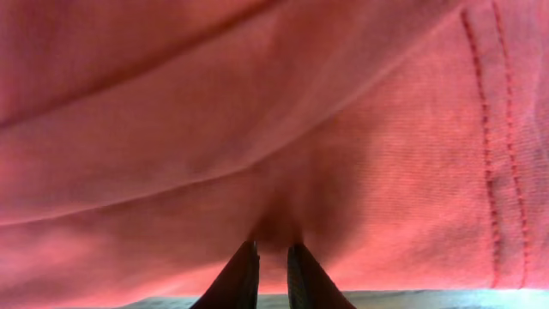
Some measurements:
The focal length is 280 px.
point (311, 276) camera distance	0.07 m
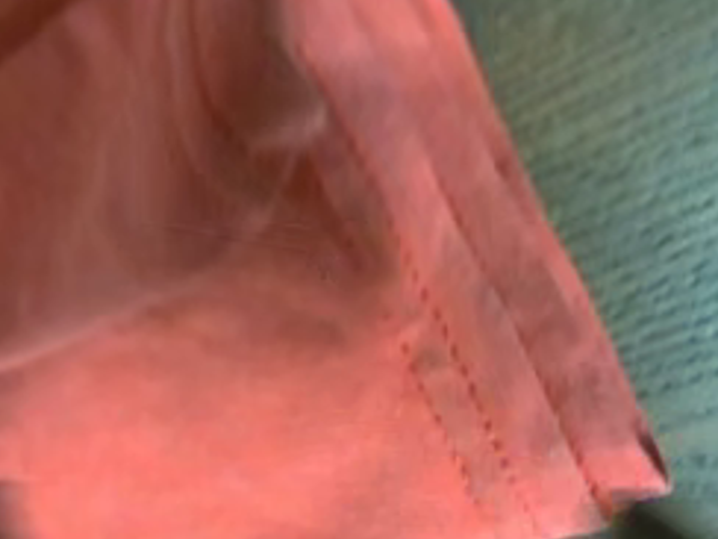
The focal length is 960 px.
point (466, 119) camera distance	0.13 m
